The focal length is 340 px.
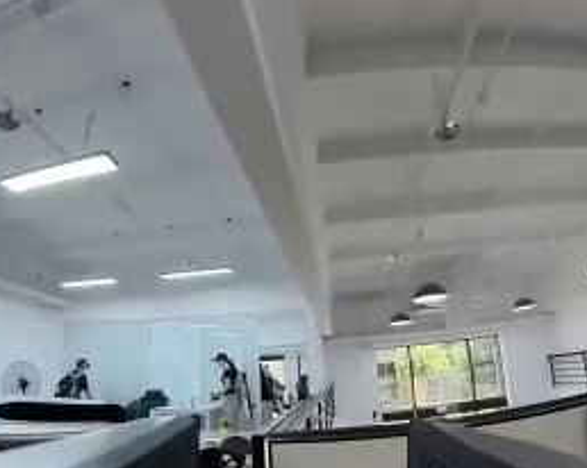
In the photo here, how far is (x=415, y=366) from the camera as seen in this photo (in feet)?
18.657

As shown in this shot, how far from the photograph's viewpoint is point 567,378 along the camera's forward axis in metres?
4.902

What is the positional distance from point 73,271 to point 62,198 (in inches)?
87.23

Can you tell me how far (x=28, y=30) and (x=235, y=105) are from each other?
2.068m

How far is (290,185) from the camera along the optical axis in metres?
1.772

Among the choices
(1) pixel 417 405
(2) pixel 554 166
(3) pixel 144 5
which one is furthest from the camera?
(1) pixel 417 405

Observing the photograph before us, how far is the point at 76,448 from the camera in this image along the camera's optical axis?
6.1 cm

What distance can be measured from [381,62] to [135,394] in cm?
603.0

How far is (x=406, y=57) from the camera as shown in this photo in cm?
258.1

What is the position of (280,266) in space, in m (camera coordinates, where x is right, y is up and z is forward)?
(-0.228, -0.592, 6.146)

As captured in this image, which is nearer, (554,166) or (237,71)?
(237,71)

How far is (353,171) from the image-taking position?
4.349m

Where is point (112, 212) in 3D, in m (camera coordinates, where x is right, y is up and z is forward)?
(-2.651, 0.342, 4.719)

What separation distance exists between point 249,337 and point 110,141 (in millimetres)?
3797

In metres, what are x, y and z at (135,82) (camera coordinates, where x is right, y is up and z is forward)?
(-1.392, 1.352, 2.783)

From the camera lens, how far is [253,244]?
5.884m

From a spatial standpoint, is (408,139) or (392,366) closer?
(408,139)

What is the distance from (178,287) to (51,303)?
2.405 metres

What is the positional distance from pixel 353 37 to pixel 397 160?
190.0 cm

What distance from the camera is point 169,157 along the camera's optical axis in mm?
3809

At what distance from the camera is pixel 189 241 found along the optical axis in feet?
18.715

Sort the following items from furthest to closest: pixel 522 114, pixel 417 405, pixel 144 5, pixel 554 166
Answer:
1. pixel 417 405
2. pixel 554 166
3. pixel 522 114
4. pixel 144 5

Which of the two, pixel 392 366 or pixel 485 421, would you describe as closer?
pixel 485 421
